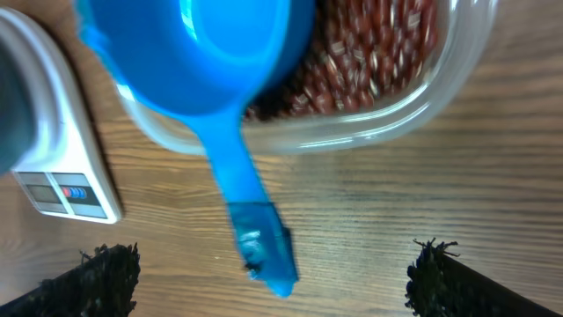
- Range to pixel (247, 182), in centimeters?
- approximately 11.3 centimeters
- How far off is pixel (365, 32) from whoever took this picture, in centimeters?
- approximately 11.6 centimeters
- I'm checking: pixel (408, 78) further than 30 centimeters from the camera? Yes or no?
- no
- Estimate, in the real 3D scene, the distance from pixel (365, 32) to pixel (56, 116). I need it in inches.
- approximately 11.0 inches
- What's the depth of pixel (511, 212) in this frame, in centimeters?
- approximately 15.6 centimeters
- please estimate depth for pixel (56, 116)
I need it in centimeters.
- approximately 25.9 centimeters
